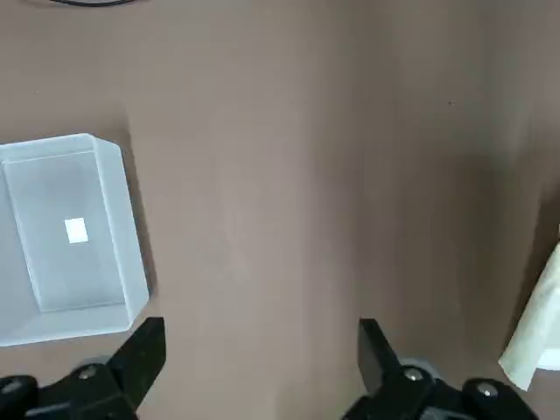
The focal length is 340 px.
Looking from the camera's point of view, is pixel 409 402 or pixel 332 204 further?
pixel 332 204

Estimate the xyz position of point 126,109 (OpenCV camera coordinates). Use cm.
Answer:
(-27.7, -18.8, 60.2)

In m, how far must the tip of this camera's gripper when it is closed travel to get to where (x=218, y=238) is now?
0.491

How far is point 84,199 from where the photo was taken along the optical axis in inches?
24.60

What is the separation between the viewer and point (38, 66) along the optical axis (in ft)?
1.945

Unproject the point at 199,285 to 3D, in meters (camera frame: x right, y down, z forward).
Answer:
(-0.157, 0.135, 0.648)

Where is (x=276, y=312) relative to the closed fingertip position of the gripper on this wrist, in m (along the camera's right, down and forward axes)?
(-0.002, 0.138, 0.498)

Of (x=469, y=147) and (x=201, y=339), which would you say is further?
(x=201, y=339)

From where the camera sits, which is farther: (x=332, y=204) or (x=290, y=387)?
(x=290, y=387)

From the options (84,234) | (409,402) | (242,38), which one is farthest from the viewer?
(84,234)

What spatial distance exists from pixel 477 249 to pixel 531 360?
0.219 metres

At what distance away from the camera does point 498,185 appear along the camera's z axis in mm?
614

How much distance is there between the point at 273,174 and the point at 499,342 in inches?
21.54

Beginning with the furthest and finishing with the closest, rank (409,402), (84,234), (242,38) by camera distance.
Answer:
(84,234)
(242,38)
(409,402)

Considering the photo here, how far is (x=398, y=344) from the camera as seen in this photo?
66.1 centimetres

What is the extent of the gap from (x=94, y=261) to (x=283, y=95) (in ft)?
1.537

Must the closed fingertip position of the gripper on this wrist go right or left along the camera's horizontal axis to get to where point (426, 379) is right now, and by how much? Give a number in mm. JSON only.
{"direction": "right", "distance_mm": 49}

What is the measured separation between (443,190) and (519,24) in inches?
11.96

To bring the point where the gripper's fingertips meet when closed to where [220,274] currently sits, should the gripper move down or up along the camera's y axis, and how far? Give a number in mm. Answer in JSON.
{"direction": "down", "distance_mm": 62}

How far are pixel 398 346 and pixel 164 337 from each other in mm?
622

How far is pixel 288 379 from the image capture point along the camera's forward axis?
2.212 ft

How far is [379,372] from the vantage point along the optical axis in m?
0.108

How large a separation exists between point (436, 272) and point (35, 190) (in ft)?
2.506

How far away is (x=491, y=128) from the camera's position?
600mm

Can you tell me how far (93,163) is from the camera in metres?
0.614

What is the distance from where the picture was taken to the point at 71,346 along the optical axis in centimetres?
66.8

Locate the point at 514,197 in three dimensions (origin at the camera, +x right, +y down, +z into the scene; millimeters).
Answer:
(427, -32, 616)
